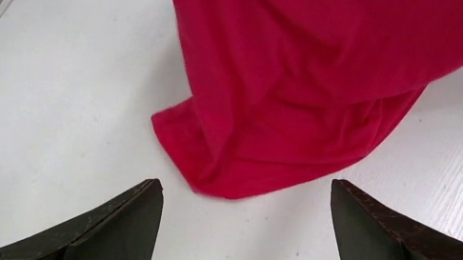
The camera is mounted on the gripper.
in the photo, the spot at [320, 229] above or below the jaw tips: below
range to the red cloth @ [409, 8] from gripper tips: 21.7cm
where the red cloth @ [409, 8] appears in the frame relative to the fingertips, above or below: above
